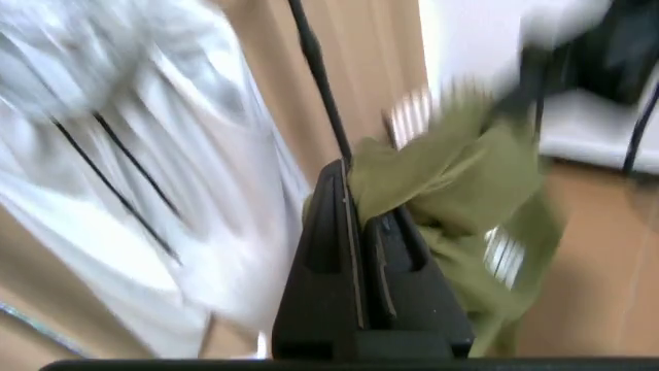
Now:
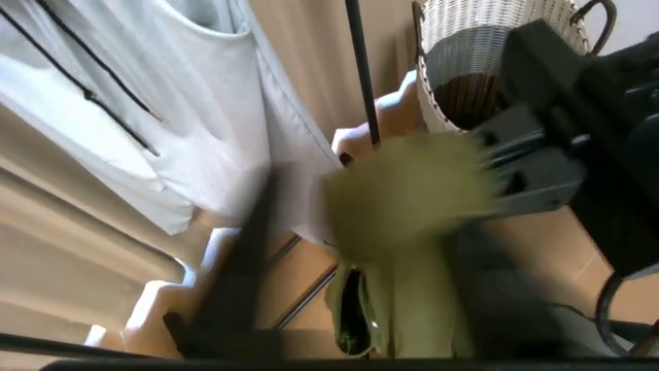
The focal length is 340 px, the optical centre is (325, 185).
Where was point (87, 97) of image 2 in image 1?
[125, 208]
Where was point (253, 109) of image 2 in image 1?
[274, 192]
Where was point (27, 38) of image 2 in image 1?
[86, 162]
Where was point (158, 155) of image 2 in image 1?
[181, 264]
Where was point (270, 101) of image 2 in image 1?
[286, 186]
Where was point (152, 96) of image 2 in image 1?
[182, 200]
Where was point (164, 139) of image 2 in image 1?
[187, 246]
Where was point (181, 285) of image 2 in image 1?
out of view
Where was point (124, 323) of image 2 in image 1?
out of view
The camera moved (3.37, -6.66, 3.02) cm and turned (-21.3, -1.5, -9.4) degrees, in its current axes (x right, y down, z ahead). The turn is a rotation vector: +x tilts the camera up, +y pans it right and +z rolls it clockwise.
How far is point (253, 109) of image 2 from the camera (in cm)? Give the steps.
In image 1: (274, 192)
Lens distortion: small
Without the rotation = (274, 192) rotated by (21.3, 1.5, 9.4) degrees = (290, 53)
Disparity in y = 53 − 109 = -56 px
Pixels from centre = 53 − 185 = -132 px
Depth = (focal length × move down − pixels from centre × move ahead) / disparity = (340 × (-6.66) − (-132) × 3.02) / (-56) = (-2264.4 − (-398.64)) / (-56) = -1865.76 / (-56) = 33.3 cm
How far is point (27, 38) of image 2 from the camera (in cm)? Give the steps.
In image 1: (86, 162)
Lens distortion: small
Without the rotation = (86, 162) rotated by (21.3, 1.5, 9.4) degrees = (89, -17)
Disparity in x = 89 − 27 = 62 px
Pixels from centre = 89 − 325 = -236 px
Depth = (focal length × move right − pixels from centre × move ahead) / disparity = (340 × 3.37 − (-236) × 3.02) / 62 = (1145.8 − (-712.72)) / 62 = 1858.52 / 62 = 30.0 cm
